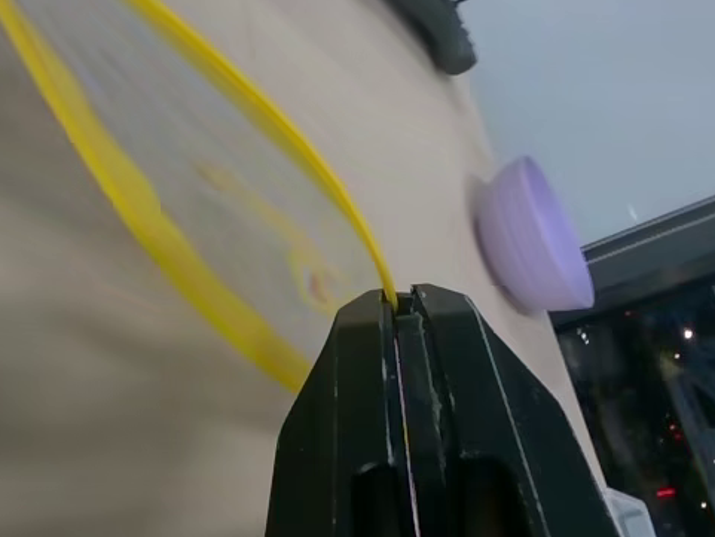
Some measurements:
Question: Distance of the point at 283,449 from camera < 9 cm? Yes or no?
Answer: Yes.

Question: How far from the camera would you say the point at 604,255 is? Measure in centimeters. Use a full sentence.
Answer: Seen from the camera, the point at 604,255 lies at a depth of 69.0 cm.

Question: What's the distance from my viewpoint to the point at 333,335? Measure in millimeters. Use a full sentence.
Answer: The distance between the lens and the point at 333,335 is 80 mm.

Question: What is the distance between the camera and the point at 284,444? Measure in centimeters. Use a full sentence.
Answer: The distance between the lens and the point at 284,444 is 6.7 cm.

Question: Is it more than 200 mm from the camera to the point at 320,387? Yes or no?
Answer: No.

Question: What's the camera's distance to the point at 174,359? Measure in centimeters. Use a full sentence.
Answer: The distance from the camera to the point at 174,359 is 14.9 cm.

